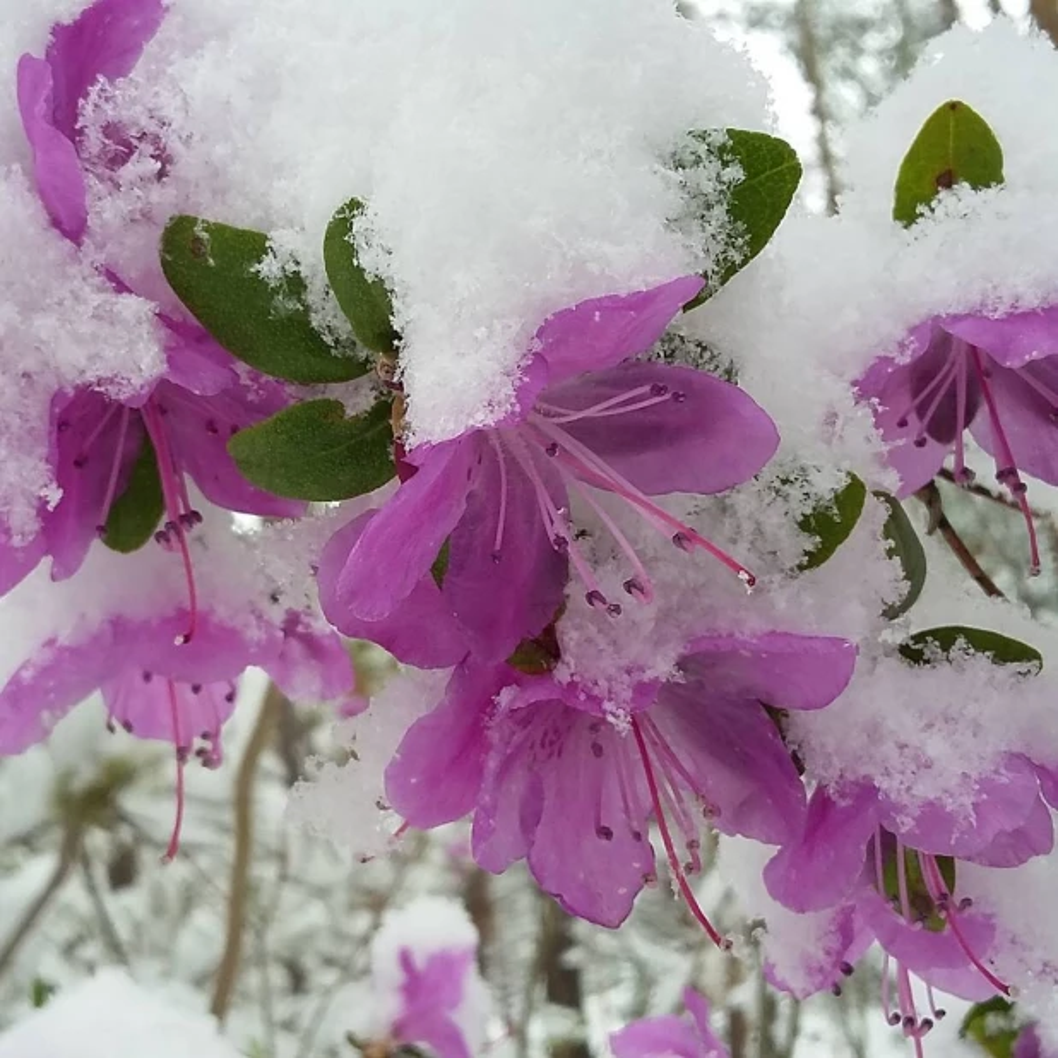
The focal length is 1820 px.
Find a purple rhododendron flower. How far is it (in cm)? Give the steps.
Pixel: (617, 766)
Edges: (398, 810), (846, 683)
Apparent size = sqrt((846 - 398)^2 + (810 - 683)^2) = 466 px
Physical size ≈ 4.1 cm
Distance from the camera = focal length * physical size / apparent size = 1820 * 4.1 / 466 = 16.0 cm
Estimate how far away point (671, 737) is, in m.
0.17
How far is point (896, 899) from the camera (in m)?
0.17
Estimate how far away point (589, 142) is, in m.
0.14
